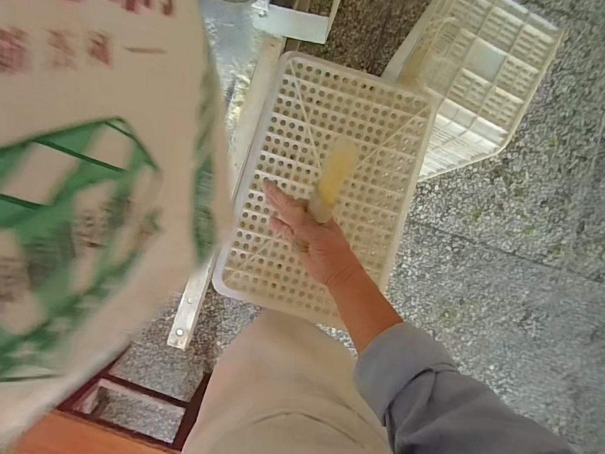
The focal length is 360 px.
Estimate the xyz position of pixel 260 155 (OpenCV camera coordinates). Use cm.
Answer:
(-8.5, -14.1, 70.7)

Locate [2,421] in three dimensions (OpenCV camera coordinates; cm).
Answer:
(-18.7, 12.1, 21.5)

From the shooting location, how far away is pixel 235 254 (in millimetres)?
703

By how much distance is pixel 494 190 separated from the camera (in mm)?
1369

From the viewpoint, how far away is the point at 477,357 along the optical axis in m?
1.362

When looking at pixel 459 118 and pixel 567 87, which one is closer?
pixel 459 118

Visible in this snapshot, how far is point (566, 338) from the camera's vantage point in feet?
4.617

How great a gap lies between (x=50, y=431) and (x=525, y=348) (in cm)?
150.3

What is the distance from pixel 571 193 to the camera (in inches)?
55.02

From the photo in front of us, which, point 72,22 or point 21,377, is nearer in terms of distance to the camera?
point 72,22

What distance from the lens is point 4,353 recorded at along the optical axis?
0.624 feet

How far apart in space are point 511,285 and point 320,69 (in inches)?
43.86

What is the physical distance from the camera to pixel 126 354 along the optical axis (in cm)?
121.8

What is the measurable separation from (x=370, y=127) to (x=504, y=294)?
3.237 ft

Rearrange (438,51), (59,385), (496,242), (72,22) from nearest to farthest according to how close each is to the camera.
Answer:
1. (72,22)
2. (59,385)
3. (438,51)
4. (496,242)

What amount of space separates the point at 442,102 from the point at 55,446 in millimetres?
1121

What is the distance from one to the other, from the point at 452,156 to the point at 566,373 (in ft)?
3.391

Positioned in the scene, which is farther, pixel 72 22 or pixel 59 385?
pixel 59 385

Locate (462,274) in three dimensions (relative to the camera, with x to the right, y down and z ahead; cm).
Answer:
(58.2, 17.3, 136.2)

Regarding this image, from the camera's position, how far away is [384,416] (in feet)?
1.224

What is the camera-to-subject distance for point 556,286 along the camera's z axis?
4.592ft

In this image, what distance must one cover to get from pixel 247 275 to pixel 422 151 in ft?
1.395

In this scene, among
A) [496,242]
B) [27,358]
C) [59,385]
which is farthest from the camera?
[496,242]
